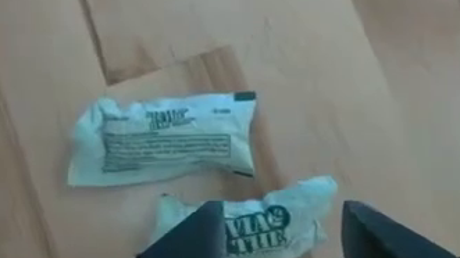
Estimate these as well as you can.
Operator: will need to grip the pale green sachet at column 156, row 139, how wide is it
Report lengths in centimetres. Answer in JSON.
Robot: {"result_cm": 2.5}
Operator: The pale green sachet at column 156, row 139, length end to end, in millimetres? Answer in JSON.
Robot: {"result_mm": 55}
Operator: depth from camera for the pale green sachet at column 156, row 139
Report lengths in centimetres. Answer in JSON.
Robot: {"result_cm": 13.9}
